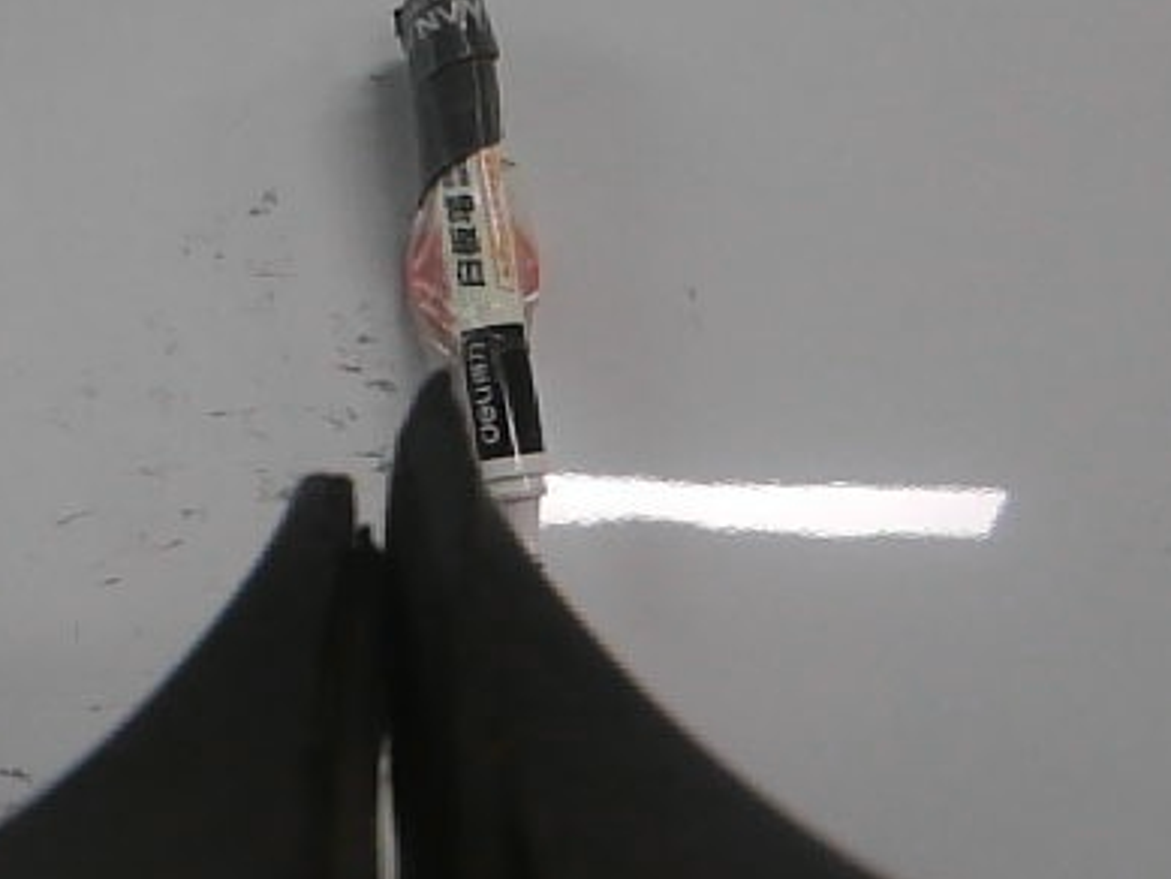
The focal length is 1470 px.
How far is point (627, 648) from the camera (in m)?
0.325
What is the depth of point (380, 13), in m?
0.357
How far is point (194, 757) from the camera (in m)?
0.077
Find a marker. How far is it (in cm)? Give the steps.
Pixel: (471, 245)
Endpoints: (406, 262), (535, 257)
Size in the image = sqrt((535 - 406)**2 + (262 - 257)**2) = 129 px
True size ~ 2.9 cm
Depth = focal length * true size / size in the image = 1470 * 2.9 / 129 = 33.0 cm
